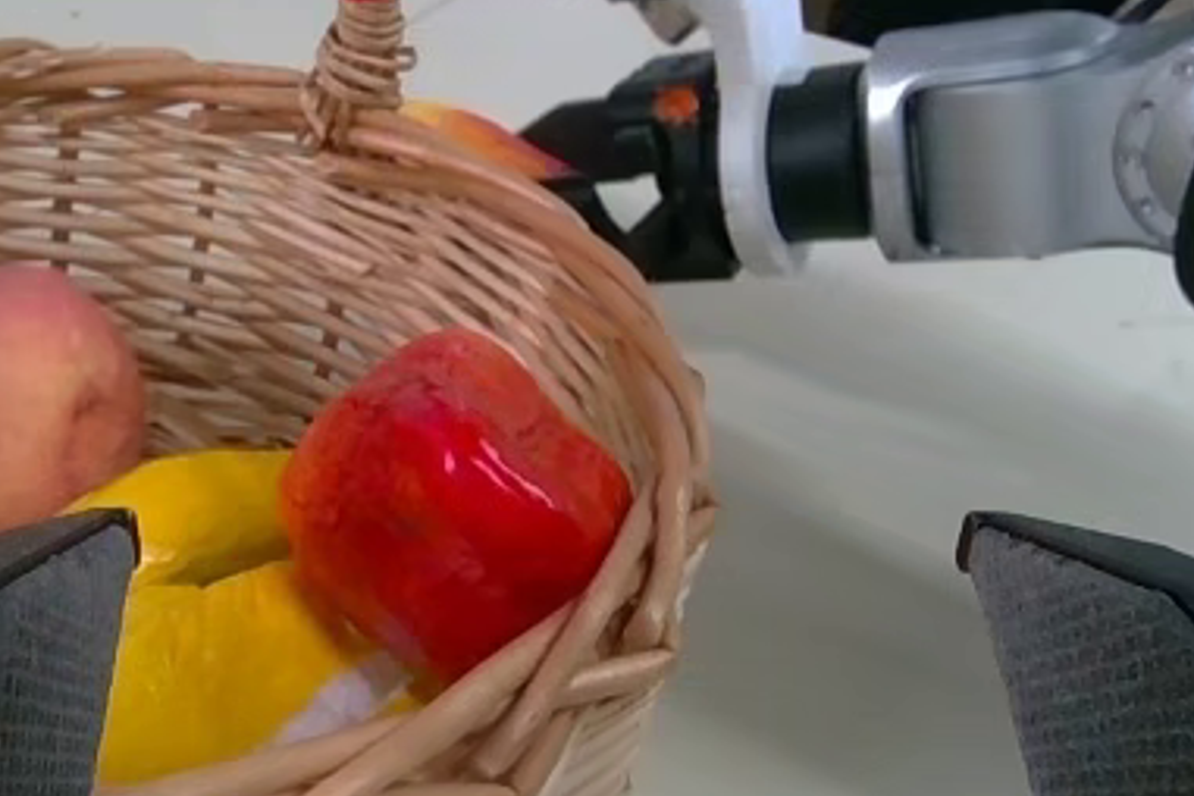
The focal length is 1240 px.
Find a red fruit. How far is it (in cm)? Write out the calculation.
Position in the image: (455, 509)
Opposite edges: (342, 612), (552, 401)
Apparent size = sqrt((552 - 342)^2 + (612 - 401)^2) = 298 px
Real size: about 4.8 cm
Depth = focal length * real size / apparent size = 1240 * 4.8 / 298 = 20.0 cm
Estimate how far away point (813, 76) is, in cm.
33.4
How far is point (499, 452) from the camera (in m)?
0.18
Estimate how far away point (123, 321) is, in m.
0.30
